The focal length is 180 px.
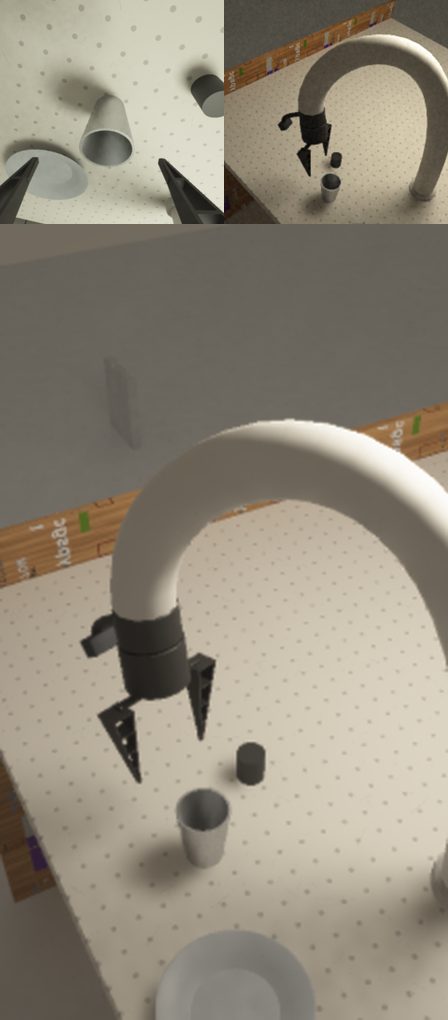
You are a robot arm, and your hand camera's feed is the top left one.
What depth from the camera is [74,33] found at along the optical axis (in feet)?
0.725

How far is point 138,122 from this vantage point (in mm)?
299

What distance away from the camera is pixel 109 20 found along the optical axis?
212 mm

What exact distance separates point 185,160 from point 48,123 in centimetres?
26.0

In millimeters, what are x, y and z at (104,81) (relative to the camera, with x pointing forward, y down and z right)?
(258, -43, -12)

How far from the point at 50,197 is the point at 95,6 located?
0.397 meters

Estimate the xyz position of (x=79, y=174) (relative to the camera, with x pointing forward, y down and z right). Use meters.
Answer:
(0.366, 0.129, -0.066)

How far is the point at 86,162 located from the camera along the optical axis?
36.4cm

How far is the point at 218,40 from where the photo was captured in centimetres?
22.5

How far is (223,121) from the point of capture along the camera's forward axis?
0.293 metres

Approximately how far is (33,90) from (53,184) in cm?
24.3

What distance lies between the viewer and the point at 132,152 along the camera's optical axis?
21.5 cm

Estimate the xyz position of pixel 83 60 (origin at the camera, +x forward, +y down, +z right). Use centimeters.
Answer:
(24.0, -6.9, -3.9)

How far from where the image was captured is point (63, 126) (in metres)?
0.309

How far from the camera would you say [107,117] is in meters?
0.215

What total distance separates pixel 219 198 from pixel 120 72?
0.377 meters
